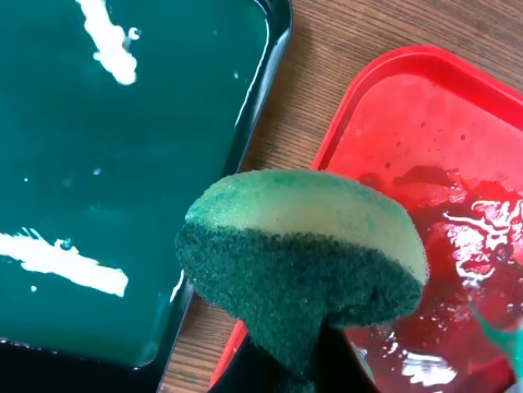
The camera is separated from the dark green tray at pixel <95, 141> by 206 millimetres.
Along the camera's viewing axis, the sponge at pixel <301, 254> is 76 millimetres out.
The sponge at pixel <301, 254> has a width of 47 millimetres.
